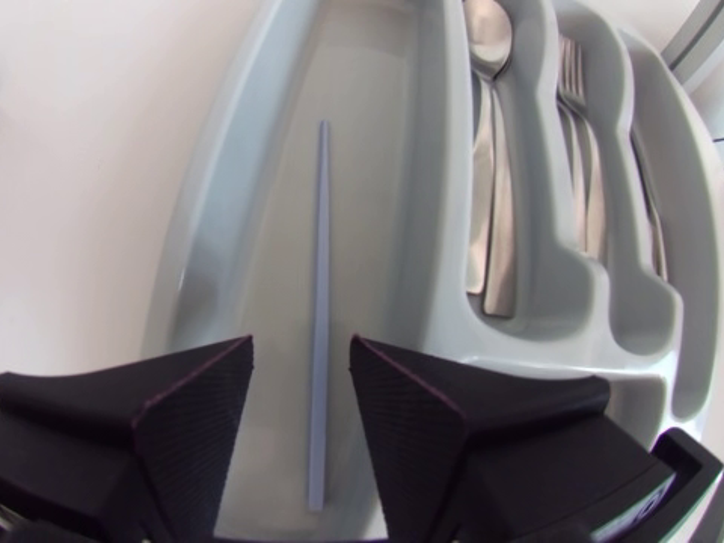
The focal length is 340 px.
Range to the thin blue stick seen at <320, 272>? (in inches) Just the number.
5.6
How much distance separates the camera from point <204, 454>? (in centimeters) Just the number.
7.8
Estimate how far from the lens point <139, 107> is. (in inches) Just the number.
6.1
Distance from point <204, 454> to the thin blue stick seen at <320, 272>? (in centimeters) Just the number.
8.7
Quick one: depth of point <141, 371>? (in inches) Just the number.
2.7
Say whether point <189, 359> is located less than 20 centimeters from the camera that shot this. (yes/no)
Yes.
